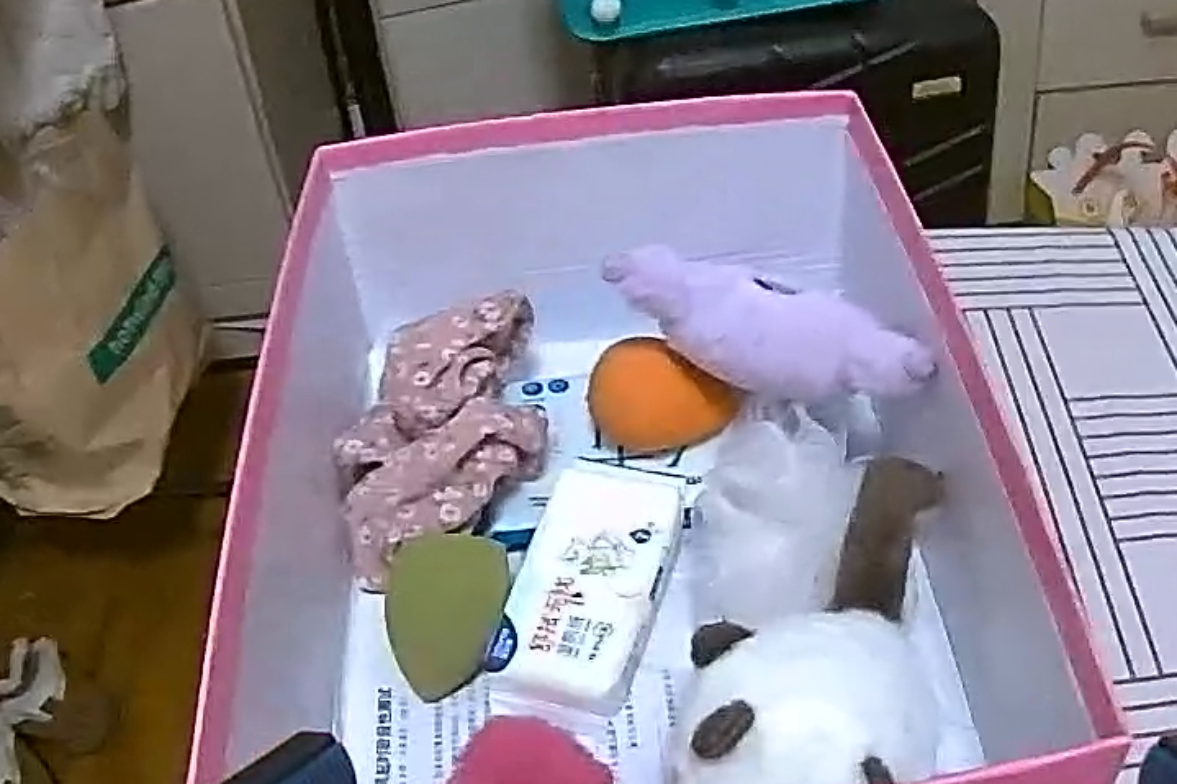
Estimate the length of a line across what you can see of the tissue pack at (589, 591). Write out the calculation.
Actual size ≈ 4.5 cm
Opposite edges: (519, 570), (656, 611)
Apparent size = √((656 - 519)² + (611 - 570)²) = 143 px
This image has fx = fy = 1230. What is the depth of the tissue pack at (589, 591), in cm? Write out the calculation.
Distance = focal length × actual size / apparent size = 1230 × 4.5 / 143 = 38.7 cm
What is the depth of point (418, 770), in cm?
35.1
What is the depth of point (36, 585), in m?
1.226
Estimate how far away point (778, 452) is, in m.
0.366
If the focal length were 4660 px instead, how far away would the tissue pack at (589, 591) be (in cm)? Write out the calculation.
Distance = focal length × actual size / apparent size = 4660 × 4.5 / 143 = 146.6 cm
